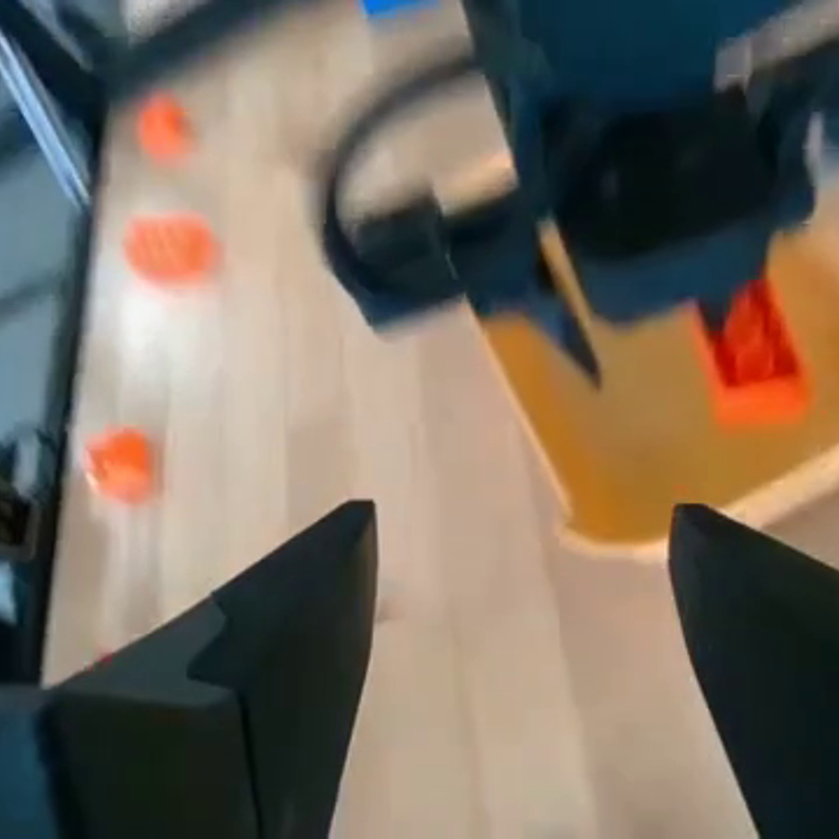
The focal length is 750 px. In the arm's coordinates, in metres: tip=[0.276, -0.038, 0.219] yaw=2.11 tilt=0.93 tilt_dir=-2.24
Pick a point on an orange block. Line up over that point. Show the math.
Orange block: at (117, 453)
Where the gripper would land: (720, 709)
Offset right in the picture ~ -0.350 m
Offset up in the picture ~ 0.171 m
Picture right, in the arm's axes = (cos(yaw), sin(yaw)) = (cos(2.11), sin(2.11)) = (-0.513, 0.858)
Picture up, in the arm's axes = (-sin(yaw), cos(yaw)) = (-0.858, -0.513)
Move = offset right * picture right + offset up * picture up = -0.350 * (-0.513, 0.858) + 0.171 * (-0.858, -0.513) = (0.033, -0.388) m
Target = tip + move = (0.276, -0.038) + (0.033, -0.388) = (0.309, -0.426) m
Length of the move = sqrt(0.033**2 + (-0.388)**2) = 0.389 m
Lined up before moving (within 0.02 m)? 0.389 >= 0.02, so no
